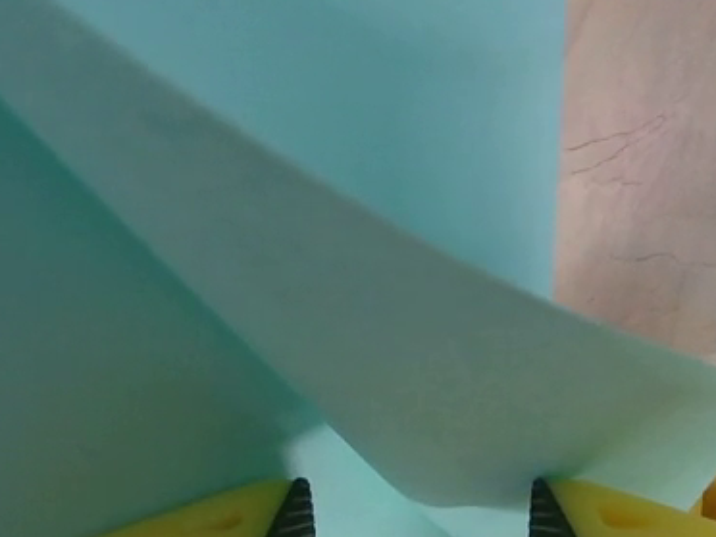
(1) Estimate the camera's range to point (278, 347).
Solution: The camera depth at point (278, 347) is 8.2 centimetres.
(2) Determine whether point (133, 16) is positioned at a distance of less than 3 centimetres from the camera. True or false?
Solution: false
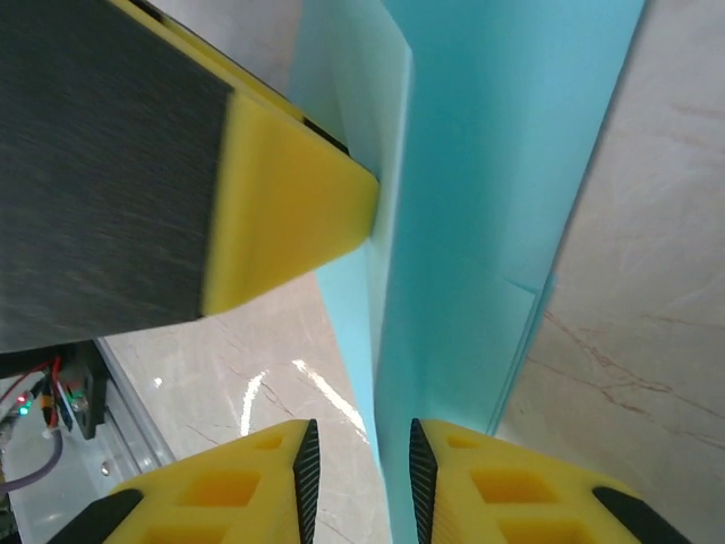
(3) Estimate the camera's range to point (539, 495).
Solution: The camera depth at point (539, 495) is 6.4 centimetres.
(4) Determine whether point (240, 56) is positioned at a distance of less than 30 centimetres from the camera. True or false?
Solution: true
